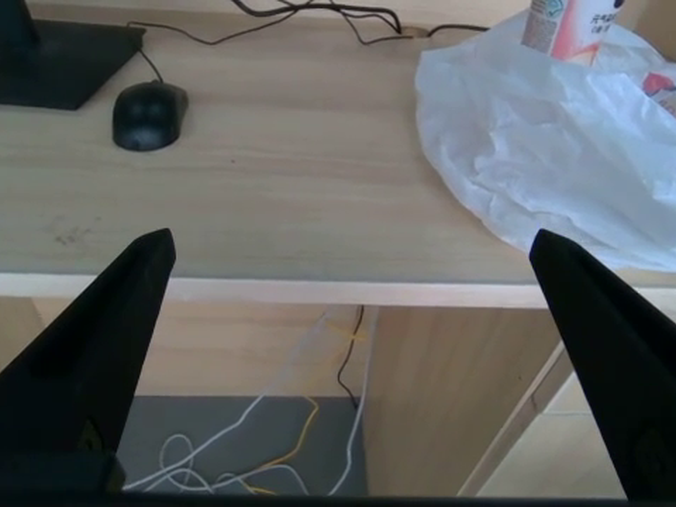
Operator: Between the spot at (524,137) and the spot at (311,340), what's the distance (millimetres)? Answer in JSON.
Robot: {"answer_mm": 778}
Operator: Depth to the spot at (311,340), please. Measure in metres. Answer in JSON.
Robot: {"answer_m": 0.995}
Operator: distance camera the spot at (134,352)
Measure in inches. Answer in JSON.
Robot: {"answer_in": 4.0}
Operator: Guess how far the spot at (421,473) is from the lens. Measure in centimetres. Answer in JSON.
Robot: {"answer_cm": 64.4}
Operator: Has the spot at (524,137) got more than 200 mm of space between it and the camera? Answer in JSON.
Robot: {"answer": true}
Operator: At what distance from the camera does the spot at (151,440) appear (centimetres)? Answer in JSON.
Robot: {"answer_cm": 102.3}
